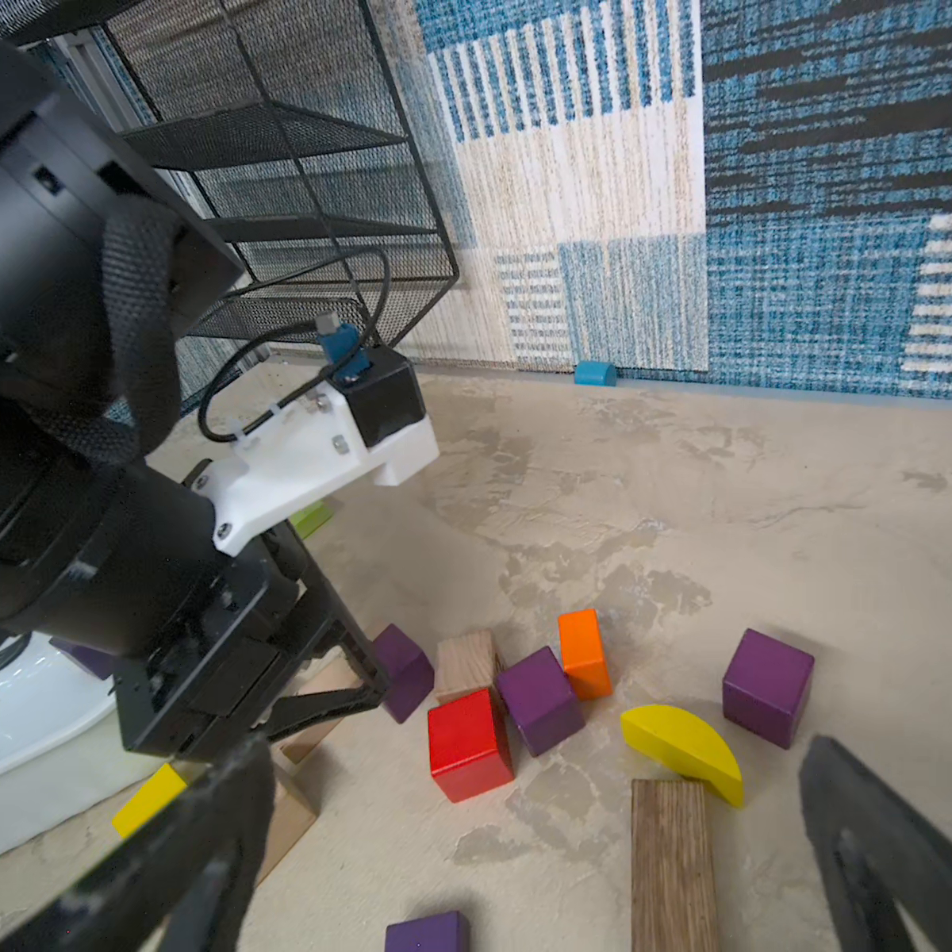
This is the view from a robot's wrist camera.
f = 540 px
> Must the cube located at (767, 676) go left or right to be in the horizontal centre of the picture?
left
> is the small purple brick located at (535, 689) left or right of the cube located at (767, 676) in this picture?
left
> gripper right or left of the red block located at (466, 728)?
right
